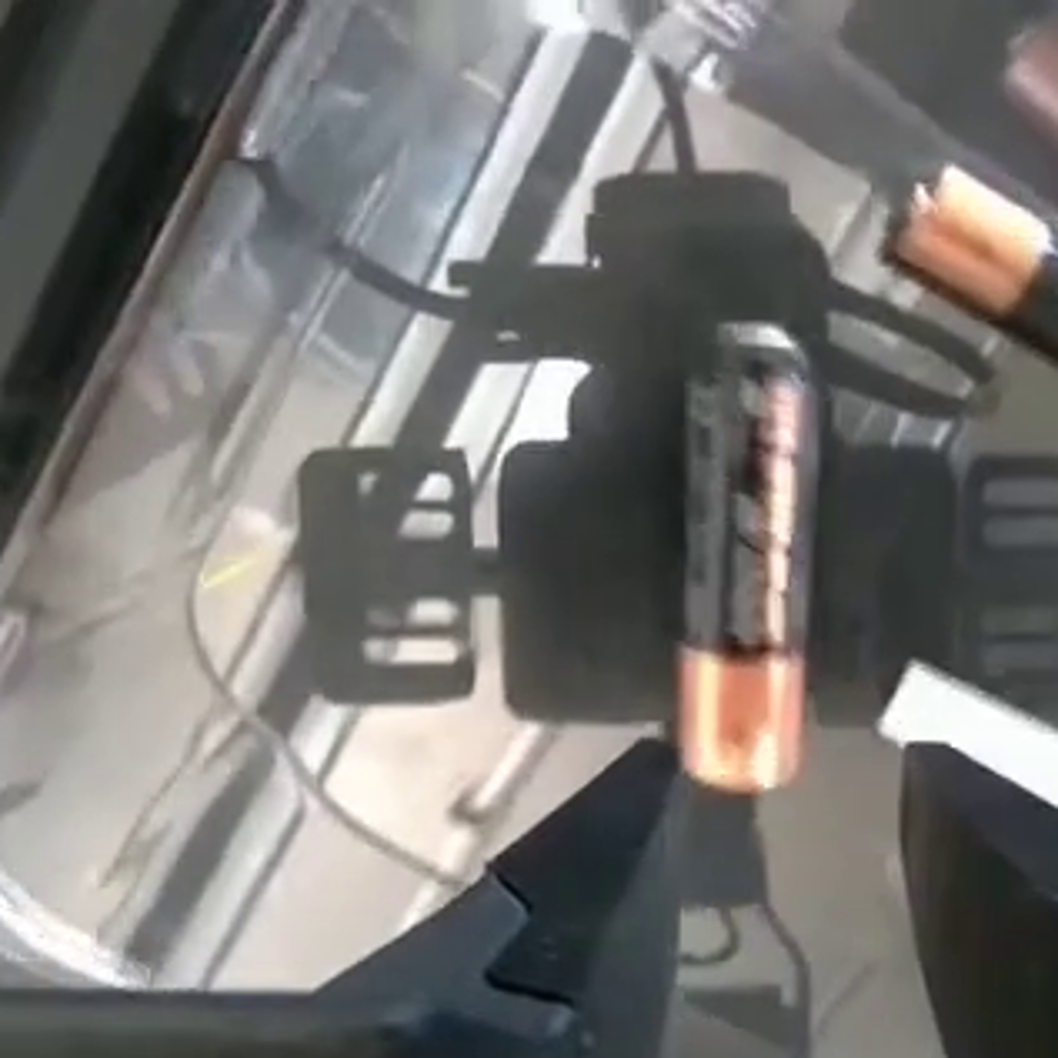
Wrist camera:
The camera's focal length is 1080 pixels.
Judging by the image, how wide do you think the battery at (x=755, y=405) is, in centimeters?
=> 1.4 cm
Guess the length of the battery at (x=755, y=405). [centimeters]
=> 5.2 cm
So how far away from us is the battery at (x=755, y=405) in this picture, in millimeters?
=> 118 mm
